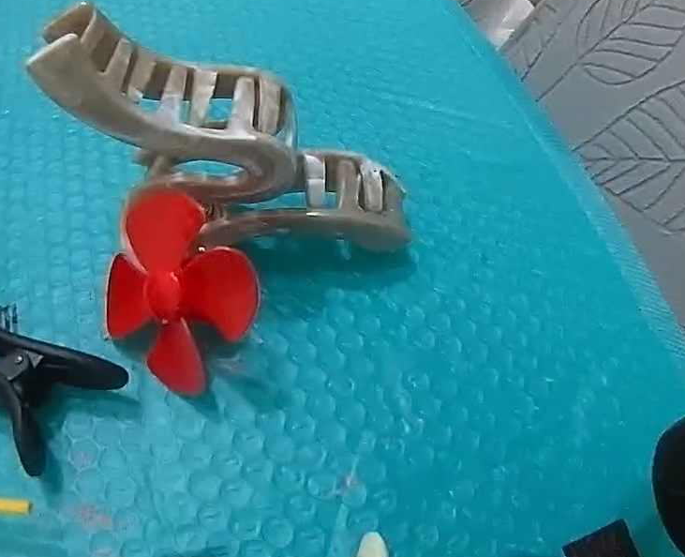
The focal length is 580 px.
- Is the separation between pixel (x=273, y=477) and the camera under 22 cm?
- yes
- Depth estimate for pixel (x=345, y=173), please.
- approx. 18.1 cm
- Give me the range from the camera to pixel (x=147, y=64).
- approx. 14.6 cm
- Can you see whether pixel (x=44, y=22) or pixel (x=394, y=192) is farther from the camera?
- pixel (x=44, y=22)
- Estimate how far from the lens pixel (x=420, y=511) is.
- approx. 14.7 cm
- what is distance between pixel (x=44, y=22) and pixel (x=147, y=64)
- approx. 16.1 cm
- How far is pixel (x=420, y=511) from pixel (x=273, y=477)?
- approx. 4.2 cm
